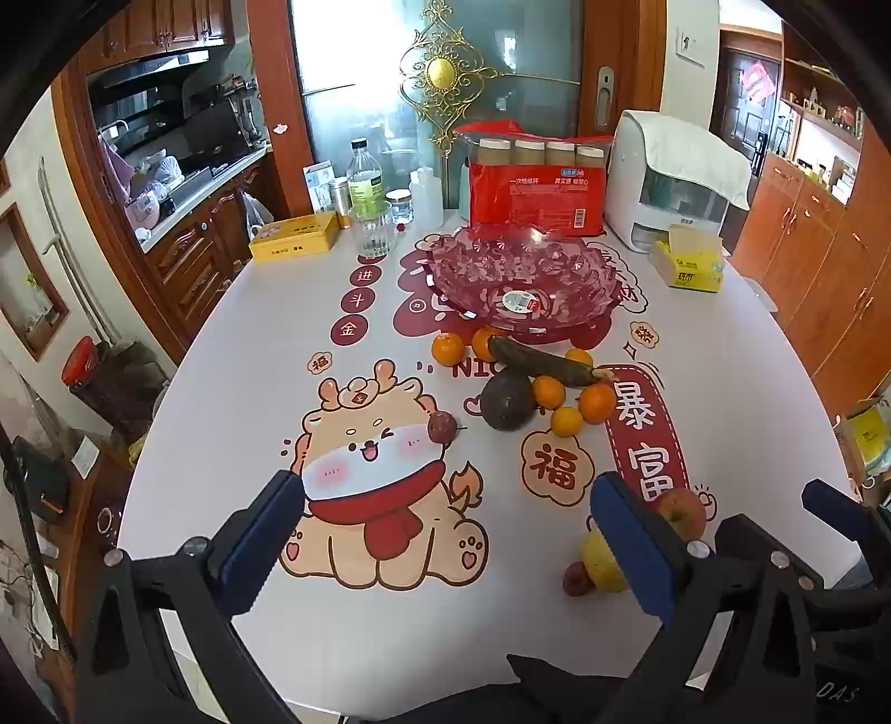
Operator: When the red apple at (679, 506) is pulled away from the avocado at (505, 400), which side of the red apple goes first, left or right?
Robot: Right.
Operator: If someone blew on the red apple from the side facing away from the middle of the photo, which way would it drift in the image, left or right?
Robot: Left.
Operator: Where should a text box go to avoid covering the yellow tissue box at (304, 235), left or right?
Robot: Right.
